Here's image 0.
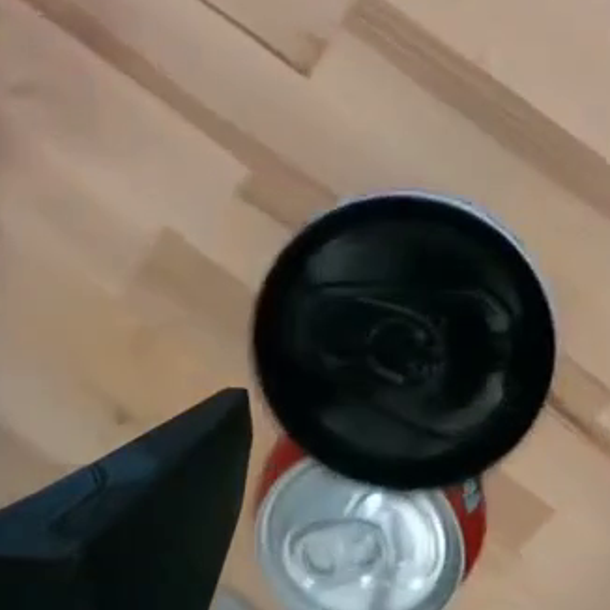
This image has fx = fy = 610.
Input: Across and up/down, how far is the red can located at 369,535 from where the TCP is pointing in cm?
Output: 1.7 to the left, 4.8 down
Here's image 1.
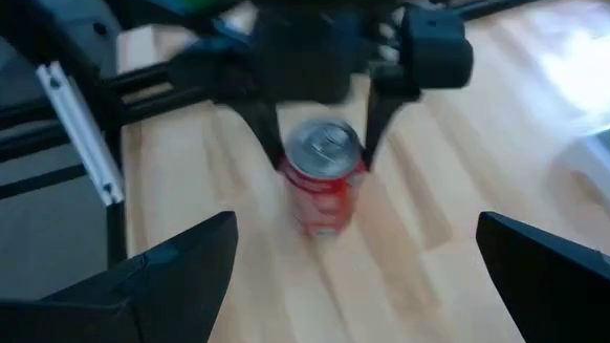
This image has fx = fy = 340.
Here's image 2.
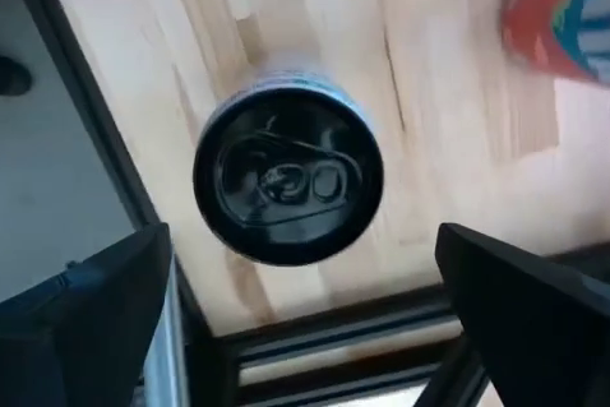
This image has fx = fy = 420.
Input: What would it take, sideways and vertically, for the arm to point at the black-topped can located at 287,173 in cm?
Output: 0.7 to the left, 1.5 up
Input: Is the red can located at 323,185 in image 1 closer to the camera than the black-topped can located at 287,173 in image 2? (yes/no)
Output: No.
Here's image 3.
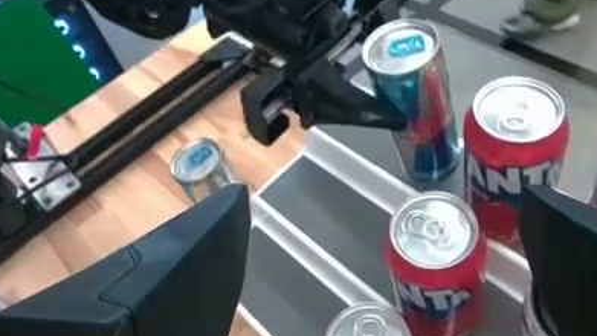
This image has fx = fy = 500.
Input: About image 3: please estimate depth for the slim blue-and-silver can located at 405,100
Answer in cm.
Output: 33.2
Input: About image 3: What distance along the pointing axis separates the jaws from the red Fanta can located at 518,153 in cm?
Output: 17.7
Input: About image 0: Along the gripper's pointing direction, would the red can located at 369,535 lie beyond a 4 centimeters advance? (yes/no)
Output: No.
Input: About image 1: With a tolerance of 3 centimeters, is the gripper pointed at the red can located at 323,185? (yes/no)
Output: No.
